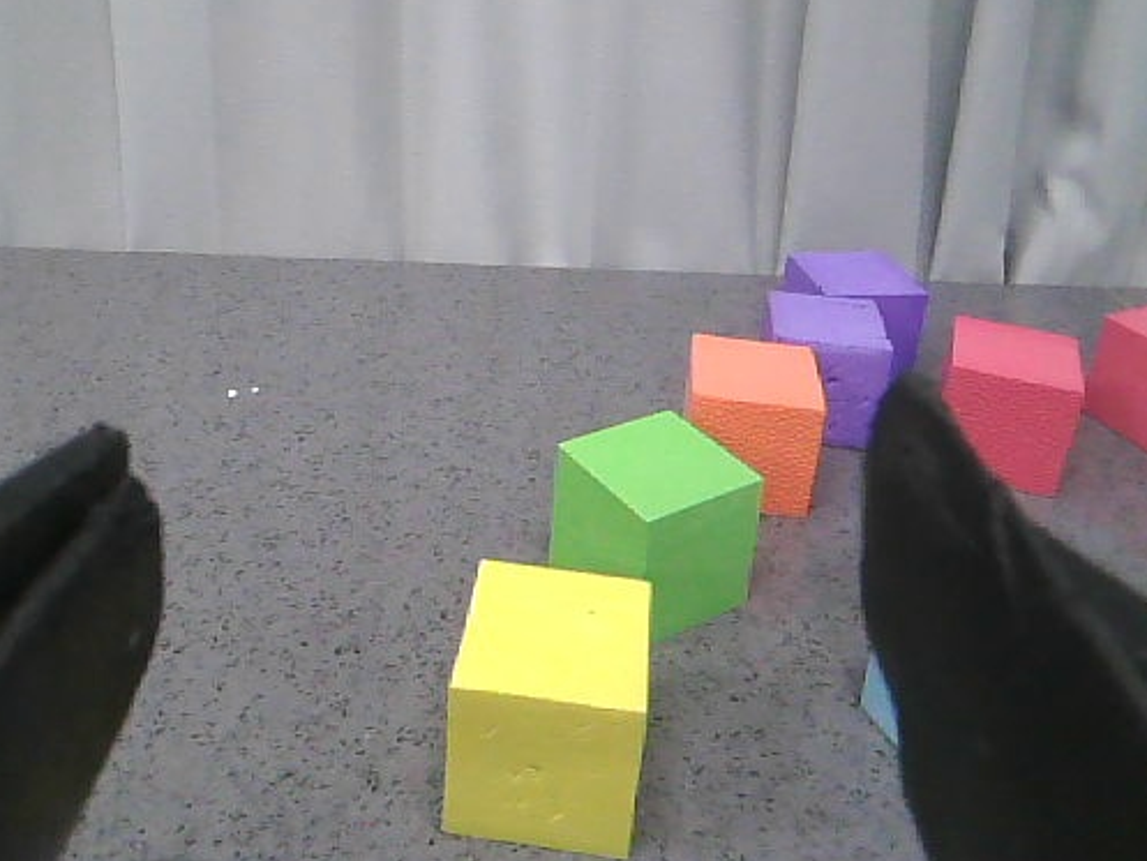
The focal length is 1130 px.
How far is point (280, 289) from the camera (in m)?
0.732
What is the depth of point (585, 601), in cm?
38.0
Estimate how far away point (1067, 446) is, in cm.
55.1
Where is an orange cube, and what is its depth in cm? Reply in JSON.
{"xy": [753, 398], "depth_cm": 51.5}
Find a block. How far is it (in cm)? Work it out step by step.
Position in the image: (548, 686)
Endpoints: (448, 694), (644, 720)
Apparent size = √((644 − 448)² + (720 − 694)²) = 198 px
Physical size ≈ 5.9 cm
Depth = focal length × physical size ÷ apparent size = 1130 × 5.9 ÷ 198 = 33.7 cm
